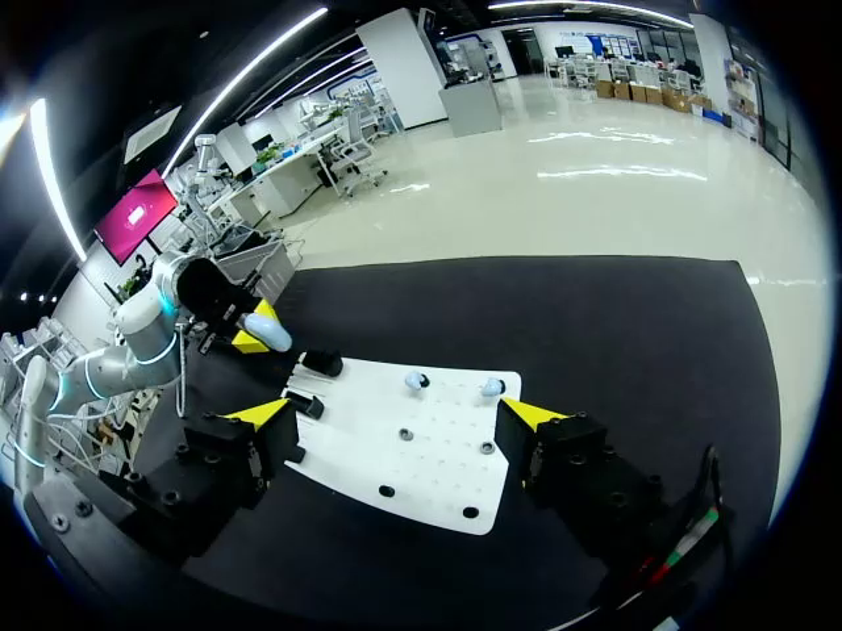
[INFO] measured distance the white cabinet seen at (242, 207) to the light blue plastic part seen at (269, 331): 4.37m.
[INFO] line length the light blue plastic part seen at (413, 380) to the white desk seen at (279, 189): 3.95m.
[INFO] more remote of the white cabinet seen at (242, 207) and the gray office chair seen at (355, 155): The white cabinet.
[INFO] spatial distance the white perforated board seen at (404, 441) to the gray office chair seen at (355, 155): 3.29m.
